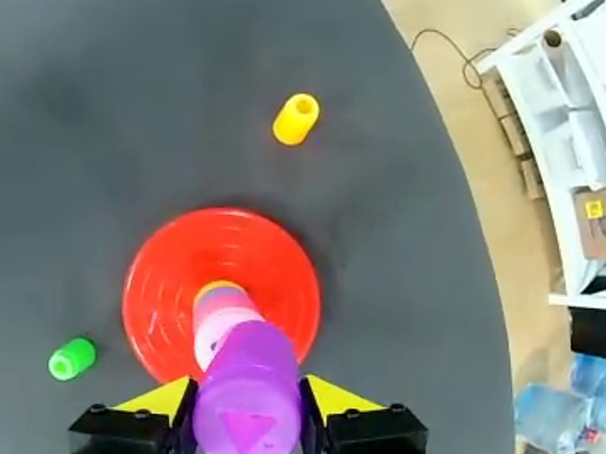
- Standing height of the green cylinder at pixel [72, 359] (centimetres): 5.3
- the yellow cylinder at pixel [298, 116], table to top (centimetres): 5.1
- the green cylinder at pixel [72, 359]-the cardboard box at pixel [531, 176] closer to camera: green cylinder
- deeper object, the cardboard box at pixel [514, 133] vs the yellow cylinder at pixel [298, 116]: cardboard box
